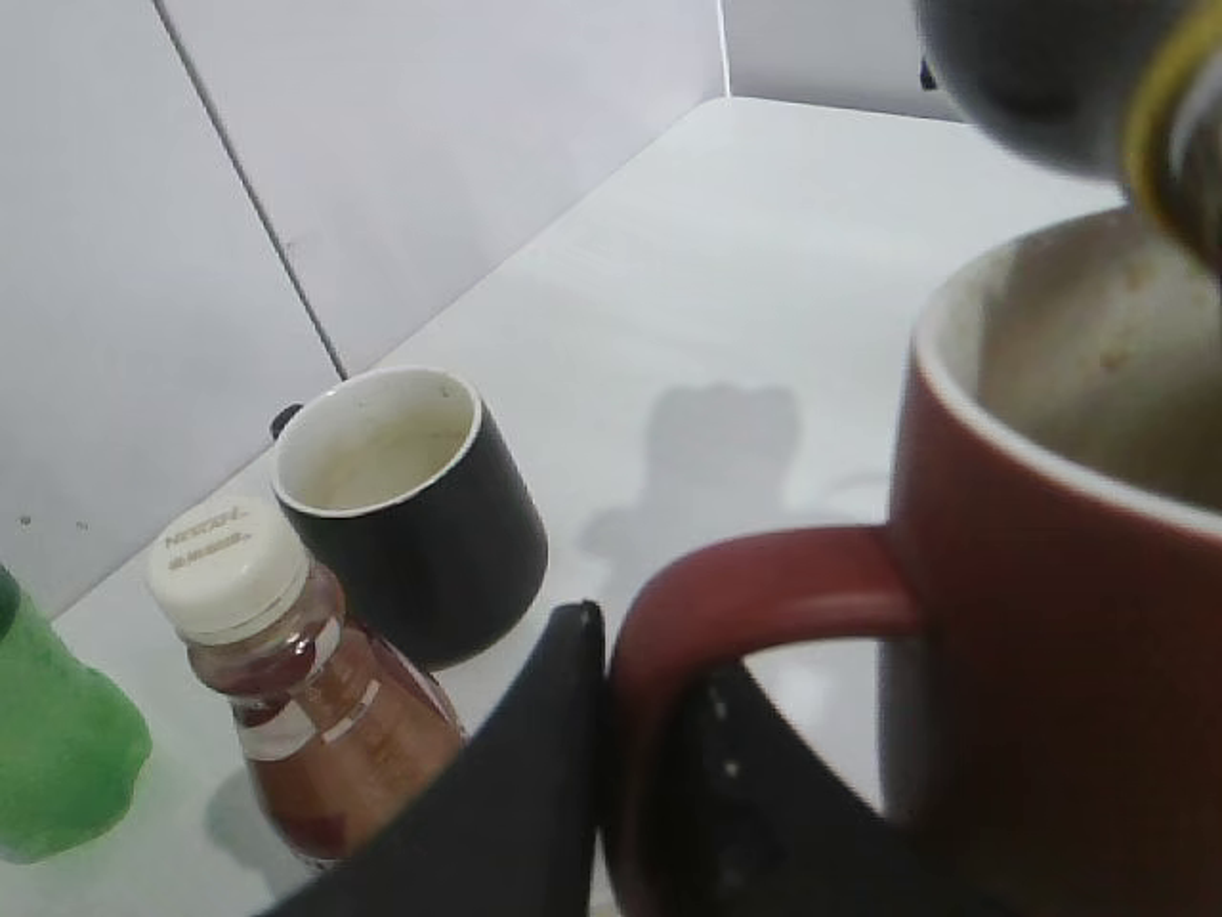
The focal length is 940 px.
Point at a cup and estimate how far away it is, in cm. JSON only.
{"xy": [401, 535], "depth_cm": 29.7}
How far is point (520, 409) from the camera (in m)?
0.458
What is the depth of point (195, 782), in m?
0.337
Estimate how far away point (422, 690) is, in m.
0.230
